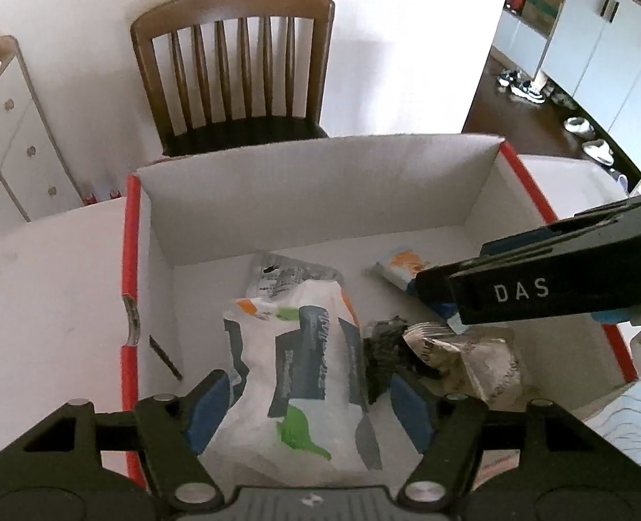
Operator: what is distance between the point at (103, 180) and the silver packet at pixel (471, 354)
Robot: Roughly 44.4 inches
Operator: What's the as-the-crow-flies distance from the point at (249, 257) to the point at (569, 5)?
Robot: Roughly 91.6 inches
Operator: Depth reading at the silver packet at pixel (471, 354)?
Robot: Roughly 9.5 inches
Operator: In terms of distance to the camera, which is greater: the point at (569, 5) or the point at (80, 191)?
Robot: The point at (569, 5)
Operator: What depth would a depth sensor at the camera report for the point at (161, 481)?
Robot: Roughly 2.3 inches
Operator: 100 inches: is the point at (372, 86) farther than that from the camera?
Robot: No
